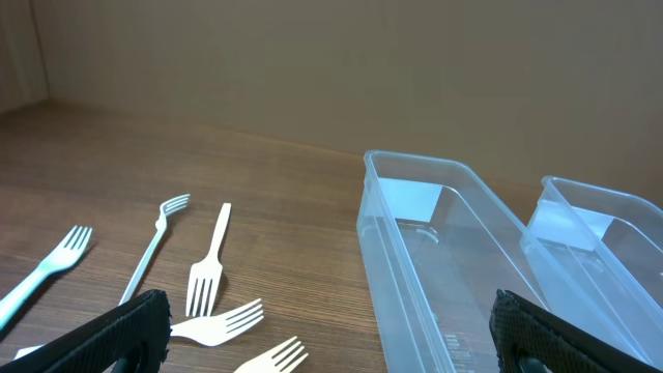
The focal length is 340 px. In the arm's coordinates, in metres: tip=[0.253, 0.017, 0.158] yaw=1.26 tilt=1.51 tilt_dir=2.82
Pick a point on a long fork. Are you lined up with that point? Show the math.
Long fork: at (63, 258)
Spot straight below the gripper: below the picture
Gap right in the picture ≈ -0.218 m
Gap up in the picture ≈ 0.165 m
Picture right, in the arm's axes = (cos(yaw), sin(yaw)) = (cos(1.26), sin(1.26)) = (0.306, 0.952)
Picture up, in the arm's axes = (-sin(yaw), cos(yaw)) = (-0.952, 0.306)
Move = gap right × picture right + gap up × picture up = -0.218 × (0.306, 0.952) + 0.165 × (-0.952, 0.306) = (-0.224, -0.157) m
Goal = tip + move = (0.253, 0.017) + (-0.224, -0.157) = (0.029, -0.140) m
Length of the move = √((-0.224)² + (-0.157)²) = 0.274 m
Lined up (within 0.02 m)? 0.274 ≥ 0.02, so no
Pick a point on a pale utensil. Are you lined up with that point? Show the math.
Pale utensil: at (205, 269)
Spot straight below the gripper: below the picture
Gap right in the picture ≈ -0.092 m
Gap up in the picture ≈ 0.172 m
Picture right, in the arm's axes = (cos(yaw), sin(yaw)) = (cos(1.26), sin(1.26)) = (0.306, 0.952)
Picture up, in the arm's axes = (-sin(yaw), cos(yaw)) = (-0.952, 0.306)
Move = gap right × picture right + gap up × picture up = -0.092 × (0.306, 0.952) + 0.172 × (-0.952, 0.306) = (-0.192, -0.035) m
Goal = tip + move = (0.253, 0.017) + (-0.192, -0.035) = (0.061, -0.018) m
Length of the move = √((-0.192)² + (-0.035)²) = 0.195 m
Lined up (within 0.02 m)? 0.195 ≥ 0.02, so no
